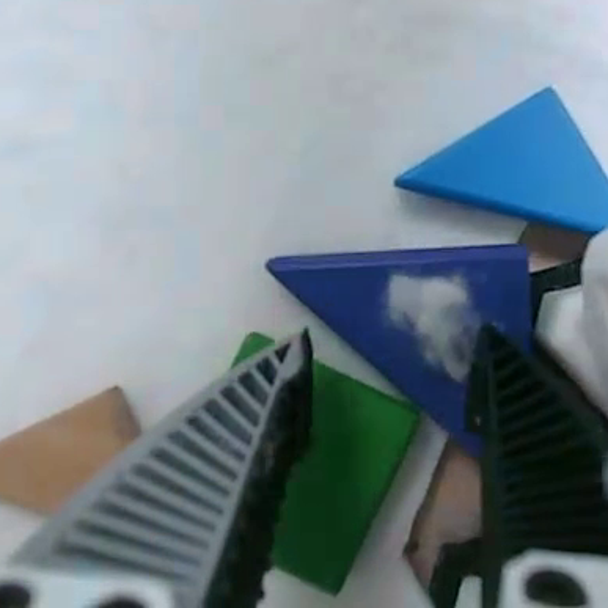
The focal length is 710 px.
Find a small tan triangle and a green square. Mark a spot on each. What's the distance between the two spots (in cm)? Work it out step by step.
Small tan triangle: at (41, 465), depth ≈ 14.6 cm
Green square: at (362, 428), depth ≈ 14.0 cm
Gap in the image plane ≈ 6.6 cm
Depth gap = 14.6 - 14.0 = 0.6 cm
Distance = √(gap in the image plane² + depth gap²) = √(6.6² + 0.6²) = 6.6 cm
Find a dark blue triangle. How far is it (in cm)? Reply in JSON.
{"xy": [344, 286], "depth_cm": 13.8}
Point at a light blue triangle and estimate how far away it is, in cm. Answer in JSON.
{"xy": [527, 167], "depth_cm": 14.0}
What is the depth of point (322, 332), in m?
0.14
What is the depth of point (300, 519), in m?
0.14
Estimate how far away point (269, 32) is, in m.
0.15
